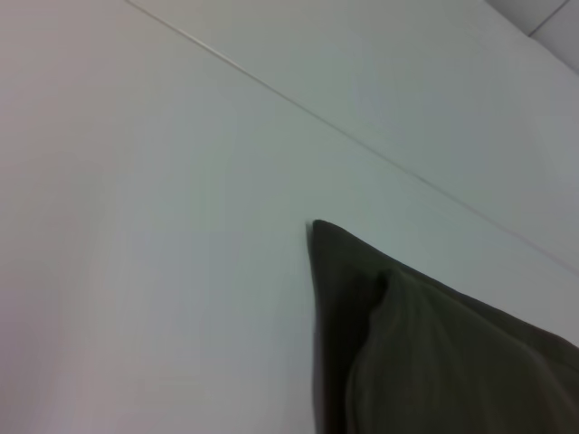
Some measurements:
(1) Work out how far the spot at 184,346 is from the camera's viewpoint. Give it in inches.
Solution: 7.7 in.
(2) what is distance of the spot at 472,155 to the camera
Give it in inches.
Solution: 18.3 in.
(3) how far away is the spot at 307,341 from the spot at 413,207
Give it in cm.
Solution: 15.4 cm.
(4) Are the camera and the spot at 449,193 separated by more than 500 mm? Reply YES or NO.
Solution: NO.
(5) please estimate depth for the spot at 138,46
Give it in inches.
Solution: 11.1 in.
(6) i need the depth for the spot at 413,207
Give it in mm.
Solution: 353 mm.
